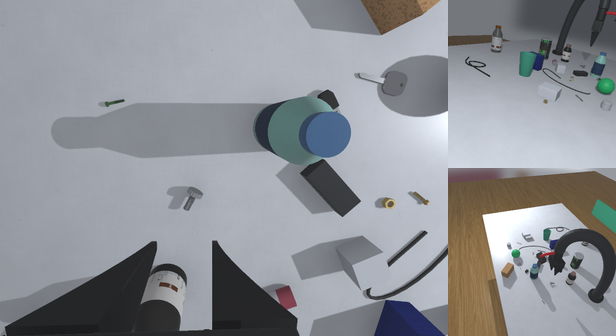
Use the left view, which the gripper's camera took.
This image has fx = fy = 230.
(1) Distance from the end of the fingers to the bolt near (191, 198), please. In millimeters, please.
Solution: 120 mm
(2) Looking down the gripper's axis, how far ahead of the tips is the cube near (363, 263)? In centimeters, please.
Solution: 9.2 cm
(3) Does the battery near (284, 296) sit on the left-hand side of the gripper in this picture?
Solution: no
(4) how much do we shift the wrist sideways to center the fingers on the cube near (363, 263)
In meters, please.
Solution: right by 0.198 m
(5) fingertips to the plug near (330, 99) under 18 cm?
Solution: no
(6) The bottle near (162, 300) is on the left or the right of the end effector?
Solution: left
